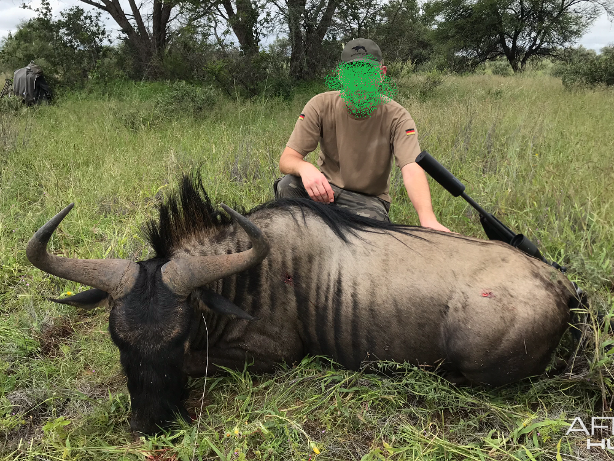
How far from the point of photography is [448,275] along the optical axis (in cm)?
231

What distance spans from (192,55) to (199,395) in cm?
979

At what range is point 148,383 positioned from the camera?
80.9 inches

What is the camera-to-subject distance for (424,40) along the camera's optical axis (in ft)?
58.0

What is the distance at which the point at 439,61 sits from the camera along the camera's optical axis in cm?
1604

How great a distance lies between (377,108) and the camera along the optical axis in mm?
3360

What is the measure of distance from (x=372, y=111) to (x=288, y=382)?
1981 millimetres

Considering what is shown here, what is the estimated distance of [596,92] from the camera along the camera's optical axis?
8846 mm

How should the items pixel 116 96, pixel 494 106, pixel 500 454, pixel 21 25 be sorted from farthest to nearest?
pixel 21 25 → pixel 116 96 → pixel 494 106 → pixel 500 454

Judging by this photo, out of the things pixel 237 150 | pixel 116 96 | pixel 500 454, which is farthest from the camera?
pixel 116 96

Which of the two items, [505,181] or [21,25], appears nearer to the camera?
[505,181]

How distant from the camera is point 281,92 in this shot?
9.17 metres

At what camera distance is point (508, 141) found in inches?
202

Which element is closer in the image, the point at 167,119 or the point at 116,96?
the point at 167,119

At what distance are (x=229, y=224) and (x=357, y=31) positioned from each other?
27.6 feet

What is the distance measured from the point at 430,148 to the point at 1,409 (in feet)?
14.2

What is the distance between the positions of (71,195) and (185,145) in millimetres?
1737

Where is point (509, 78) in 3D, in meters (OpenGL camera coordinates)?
(5.47, 4.09, -12.29)

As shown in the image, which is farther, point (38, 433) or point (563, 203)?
point (563, 203)

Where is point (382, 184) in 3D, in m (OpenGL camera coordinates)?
(0.60, 0.36, -3.61)

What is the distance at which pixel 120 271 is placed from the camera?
218 centimetres

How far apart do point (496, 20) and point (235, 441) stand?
22556mm

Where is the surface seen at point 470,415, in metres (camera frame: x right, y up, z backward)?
(0.79, -0.90, -2.23)
